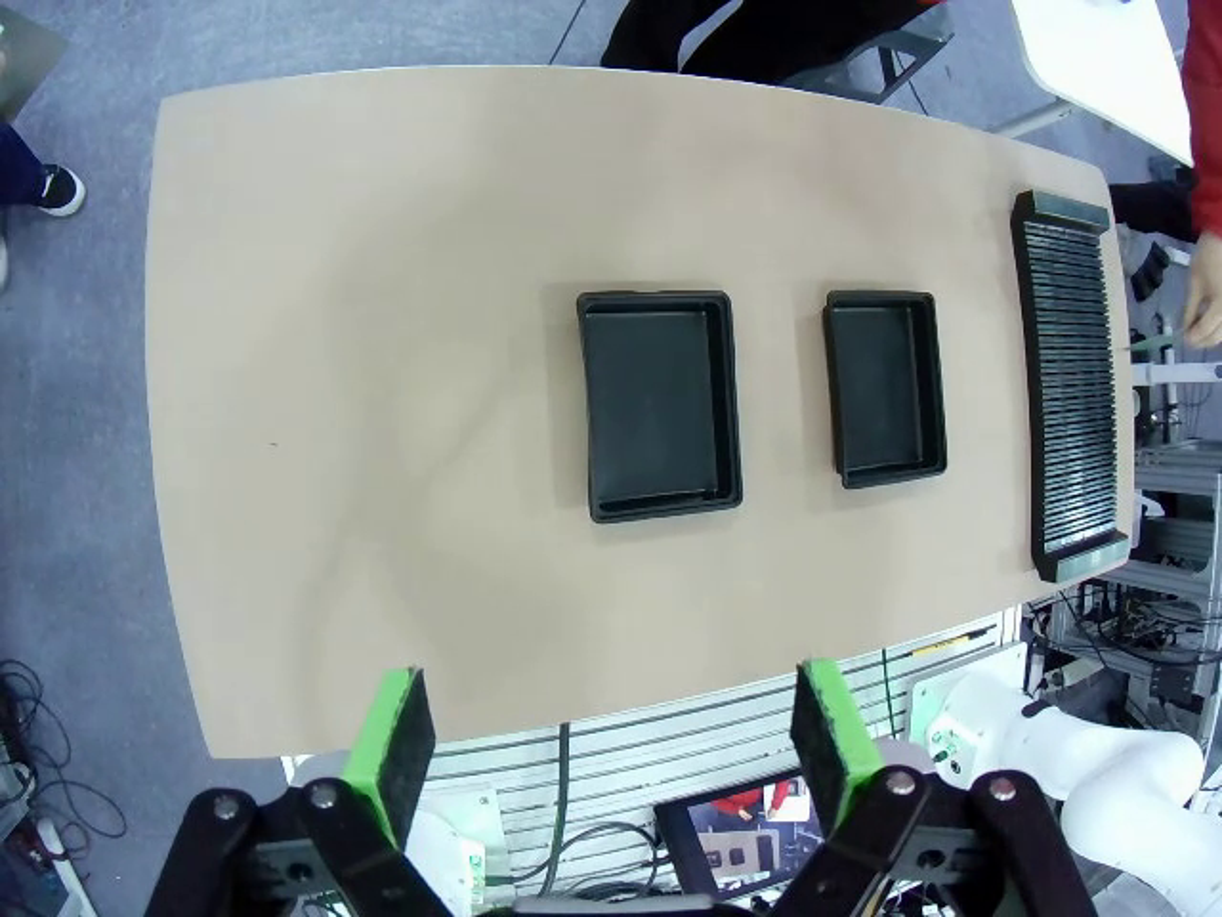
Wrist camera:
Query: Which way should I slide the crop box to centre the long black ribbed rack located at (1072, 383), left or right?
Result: right
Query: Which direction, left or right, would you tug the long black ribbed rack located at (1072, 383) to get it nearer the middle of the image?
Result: left
